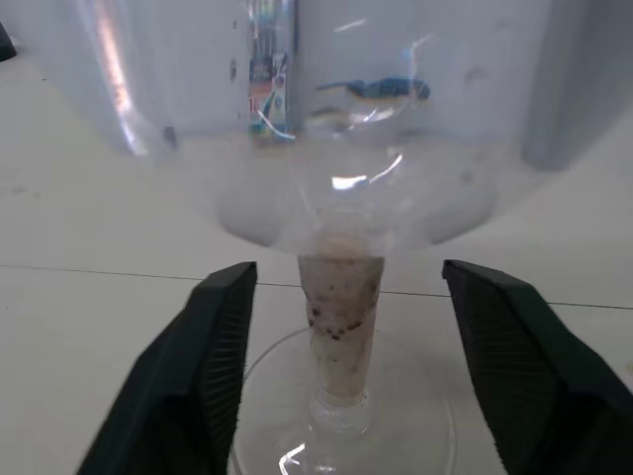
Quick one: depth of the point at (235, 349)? I'd estimate 8.1cm.
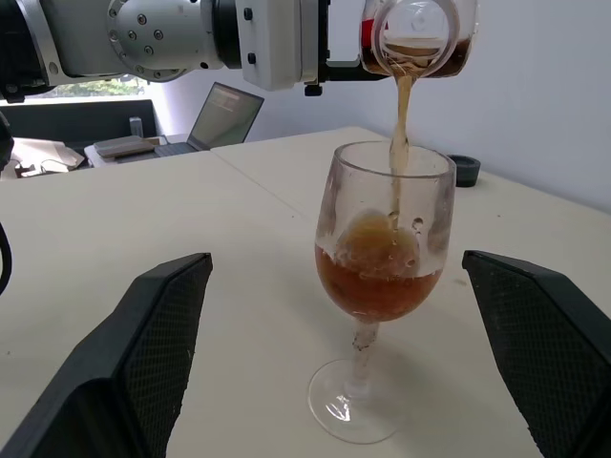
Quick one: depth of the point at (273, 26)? I'd estimate 18.7cm.
